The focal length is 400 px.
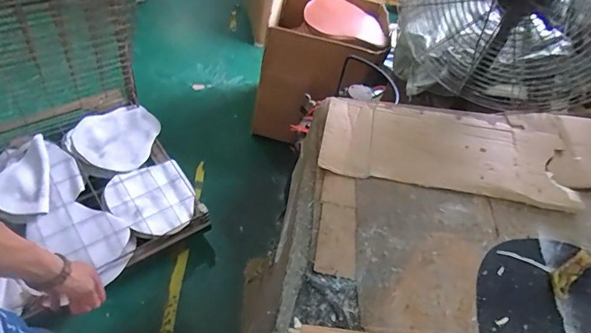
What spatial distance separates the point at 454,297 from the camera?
764 mm

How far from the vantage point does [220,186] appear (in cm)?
177.3

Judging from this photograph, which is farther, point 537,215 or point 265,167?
point 265,167

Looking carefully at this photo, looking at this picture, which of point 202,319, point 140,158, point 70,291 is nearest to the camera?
point 70,291

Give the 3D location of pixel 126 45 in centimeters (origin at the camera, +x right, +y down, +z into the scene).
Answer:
(-65.5, -46.8, 156.5)

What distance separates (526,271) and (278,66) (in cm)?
126.6

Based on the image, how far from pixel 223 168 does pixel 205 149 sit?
0.15 metres

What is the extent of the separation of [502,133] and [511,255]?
1.176 feet

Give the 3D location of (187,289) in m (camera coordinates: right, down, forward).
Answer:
(-0.394, 0.449, 1.479)

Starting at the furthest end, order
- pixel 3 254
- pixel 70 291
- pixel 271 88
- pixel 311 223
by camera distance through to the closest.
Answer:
pixel 271 88 → pixel 311 223 → pixel 70 291 → pixel 3 254

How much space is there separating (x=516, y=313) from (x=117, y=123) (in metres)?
1.58

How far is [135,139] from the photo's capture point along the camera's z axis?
5.451ft

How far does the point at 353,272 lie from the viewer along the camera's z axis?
31.17 inches

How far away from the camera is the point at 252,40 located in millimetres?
2642

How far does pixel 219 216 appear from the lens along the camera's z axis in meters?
1.68

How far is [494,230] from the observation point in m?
0.87

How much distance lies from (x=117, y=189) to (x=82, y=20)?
0.60 m

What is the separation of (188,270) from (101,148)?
590 mm

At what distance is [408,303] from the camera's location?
757 millimetres

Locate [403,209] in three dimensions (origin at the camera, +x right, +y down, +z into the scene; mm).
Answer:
(235, 94, 883)

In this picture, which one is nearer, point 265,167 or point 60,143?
point 60,143

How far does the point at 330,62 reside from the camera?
1605 mm

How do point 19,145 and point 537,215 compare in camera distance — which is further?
point 19,145
